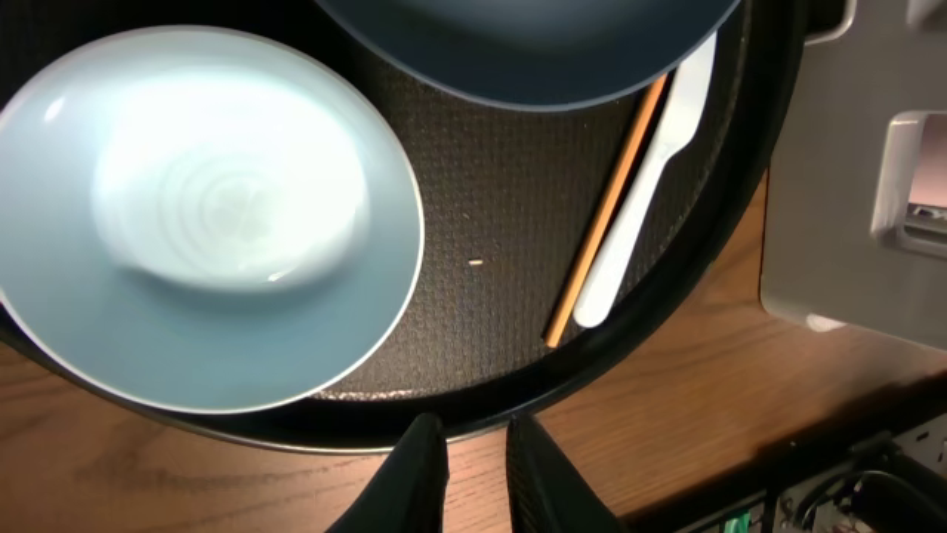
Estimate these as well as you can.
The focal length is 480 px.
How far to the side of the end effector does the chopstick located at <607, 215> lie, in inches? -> right: 2.5 in
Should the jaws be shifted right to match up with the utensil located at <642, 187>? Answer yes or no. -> yes
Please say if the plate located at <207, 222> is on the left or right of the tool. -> left
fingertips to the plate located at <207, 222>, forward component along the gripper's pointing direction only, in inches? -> ~3.9 in
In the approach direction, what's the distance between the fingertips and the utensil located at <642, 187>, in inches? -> ~6.3 in
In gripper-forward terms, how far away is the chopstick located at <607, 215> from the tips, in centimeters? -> ~15.4 cm
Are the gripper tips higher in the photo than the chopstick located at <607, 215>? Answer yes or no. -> no
